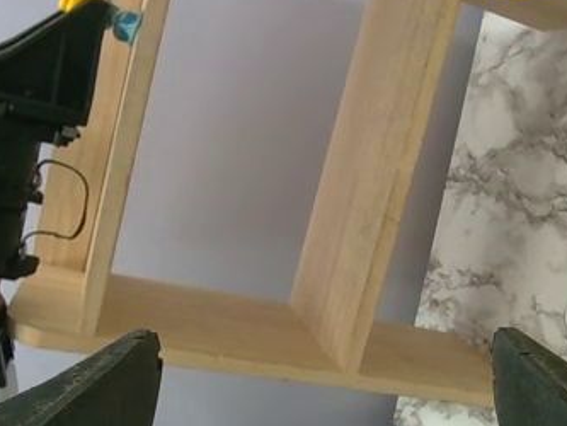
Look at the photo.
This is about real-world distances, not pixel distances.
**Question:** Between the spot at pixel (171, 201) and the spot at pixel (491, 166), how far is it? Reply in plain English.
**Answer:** Around 398 mm, point to point.

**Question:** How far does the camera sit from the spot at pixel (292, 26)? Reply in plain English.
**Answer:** About 872 mm.

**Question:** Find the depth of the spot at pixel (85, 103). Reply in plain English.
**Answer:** It's about 482 mm away.

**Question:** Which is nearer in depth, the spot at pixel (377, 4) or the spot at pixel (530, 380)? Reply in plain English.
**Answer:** The spot at pixel (530, 380) is nearer.

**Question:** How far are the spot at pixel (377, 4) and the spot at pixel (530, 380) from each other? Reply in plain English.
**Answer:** Roughly 620 mm in a straight line.

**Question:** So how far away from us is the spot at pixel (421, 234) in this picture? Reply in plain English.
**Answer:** Estimated at 927 mm.

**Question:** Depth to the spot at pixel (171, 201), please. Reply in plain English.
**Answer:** Maybe 848 mm.

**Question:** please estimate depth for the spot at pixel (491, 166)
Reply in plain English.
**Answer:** Around 807 mm.

